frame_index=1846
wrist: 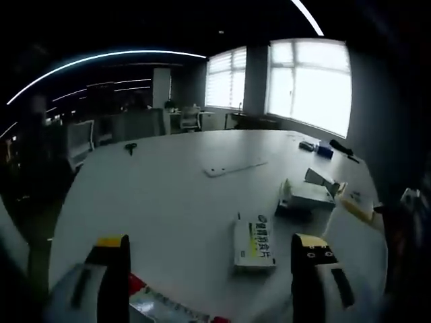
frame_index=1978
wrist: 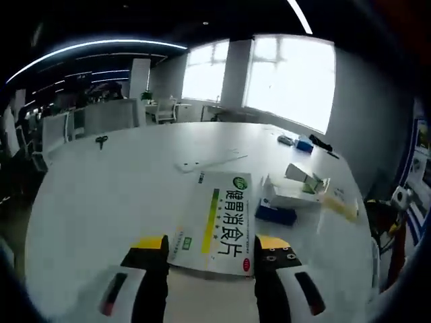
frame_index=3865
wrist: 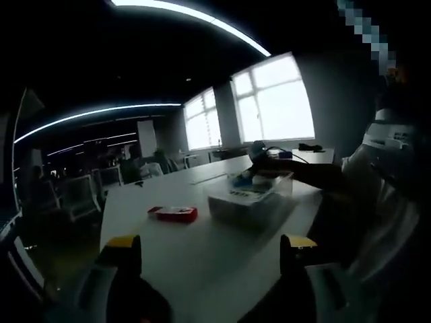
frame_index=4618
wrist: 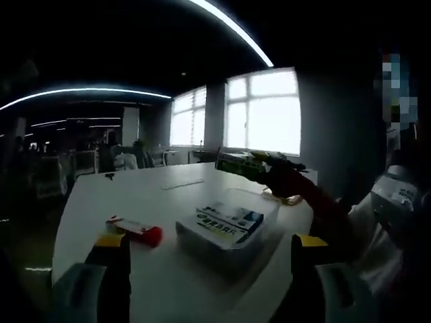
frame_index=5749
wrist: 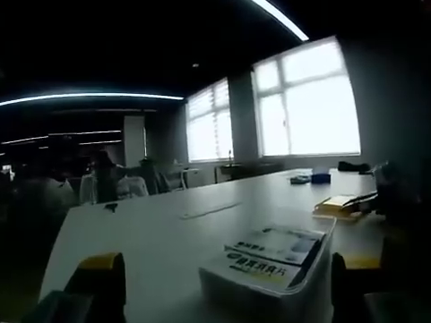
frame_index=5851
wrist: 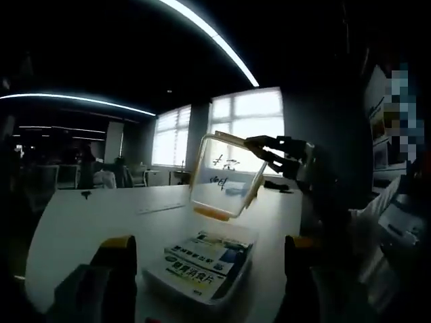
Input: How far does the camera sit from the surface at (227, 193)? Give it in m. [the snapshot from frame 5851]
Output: 0.38m
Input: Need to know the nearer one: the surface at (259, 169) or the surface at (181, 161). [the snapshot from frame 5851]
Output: the surface at (259, 169)
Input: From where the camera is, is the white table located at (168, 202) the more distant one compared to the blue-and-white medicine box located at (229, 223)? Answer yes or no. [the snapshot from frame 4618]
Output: yes
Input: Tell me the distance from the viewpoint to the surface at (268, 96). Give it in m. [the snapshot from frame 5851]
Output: 2.55m
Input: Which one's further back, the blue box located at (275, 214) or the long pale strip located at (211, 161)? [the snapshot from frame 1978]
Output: the long pale strip
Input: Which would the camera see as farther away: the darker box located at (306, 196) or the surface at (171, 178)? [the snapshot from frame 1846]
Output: the surface at (171, 178)
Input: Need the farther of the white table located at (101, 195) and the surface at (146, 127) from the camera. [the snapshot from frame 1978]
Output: the surface at (146, 127)
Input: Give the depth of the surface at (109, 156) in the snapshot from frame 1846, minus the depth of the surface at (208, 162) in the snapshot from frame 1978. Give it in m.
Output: 0.08m
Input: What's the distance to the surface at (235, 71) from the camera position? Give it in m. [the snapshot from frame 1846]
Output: 3.15m
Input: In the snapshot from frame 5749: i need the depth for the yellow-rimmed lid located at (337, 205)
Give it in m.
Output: 0.48m
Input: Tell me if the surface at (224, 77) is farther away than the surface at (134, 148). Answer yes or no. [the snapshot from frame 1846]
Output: yes
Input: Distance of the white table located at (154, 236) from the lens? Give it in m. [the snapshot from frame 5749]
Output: 0.49m
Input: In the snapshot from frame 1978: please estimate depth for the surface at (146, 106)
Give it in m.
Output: 2.87m
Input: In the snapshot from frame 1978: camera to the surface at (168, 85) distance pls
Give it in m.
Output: 4.43m
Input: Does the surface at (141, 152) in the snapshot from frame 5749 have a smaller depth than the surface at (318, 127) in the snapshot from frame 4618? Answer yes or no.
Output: no
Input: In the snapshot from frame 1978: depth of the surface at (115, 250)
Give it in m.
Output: 0.15m
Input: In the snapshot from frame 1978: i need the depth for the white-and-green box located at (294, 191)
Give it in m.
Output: 0.25m
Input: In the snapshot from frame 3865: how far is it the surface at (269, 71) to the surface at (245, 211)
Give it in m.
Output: 3.03m
